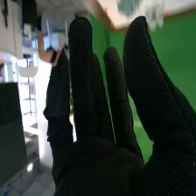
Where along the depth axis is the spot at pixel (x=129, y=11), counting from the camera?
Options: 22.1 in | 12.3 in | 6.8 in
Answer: 6.8 in
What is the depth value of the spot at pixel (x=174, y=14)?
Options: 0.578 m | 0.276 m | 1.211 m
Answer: 0.276 m
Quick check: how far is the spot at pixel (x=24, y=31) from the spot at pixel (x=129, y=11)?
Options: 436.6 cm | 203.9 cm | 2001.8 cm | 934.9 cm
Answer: 203.9 cm
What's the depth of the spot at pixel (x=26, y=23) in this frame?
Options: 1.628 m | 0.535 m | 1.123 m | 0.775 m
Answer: 1.628 m
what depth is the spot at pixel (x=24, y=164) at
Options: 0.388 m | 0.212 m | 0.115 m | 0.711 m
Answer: 0.711 m
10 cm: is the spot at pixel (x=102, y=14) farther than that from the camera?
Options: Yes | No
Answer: Yes
